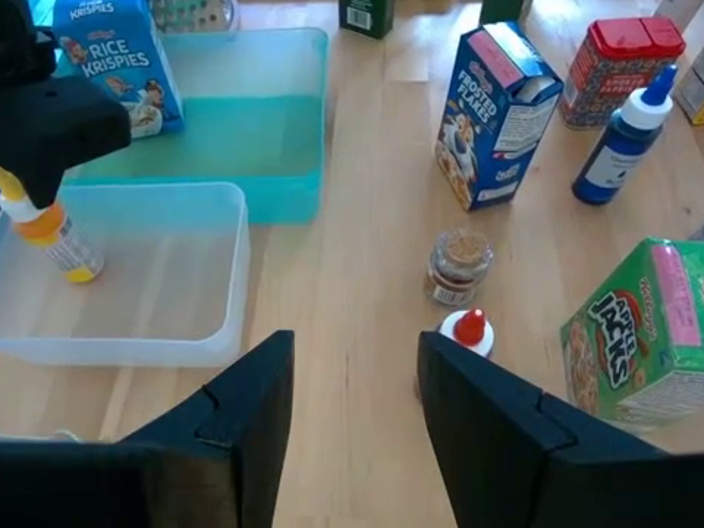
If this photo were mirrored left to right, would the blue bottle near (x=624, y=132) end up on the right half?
No.
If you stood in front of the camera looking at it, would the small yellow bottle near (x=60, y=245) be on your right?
Yes.
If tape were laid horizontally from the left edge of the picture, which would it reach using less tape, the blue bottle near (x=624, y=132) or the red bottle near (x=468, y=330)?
The red bottle.
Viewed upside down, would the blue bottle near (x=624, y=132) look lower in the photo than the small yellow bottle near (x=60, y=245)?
Yes.
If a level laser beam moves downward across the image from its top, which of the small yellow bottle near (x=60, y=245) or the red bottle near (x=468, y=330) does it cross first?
The small yellow bottle.
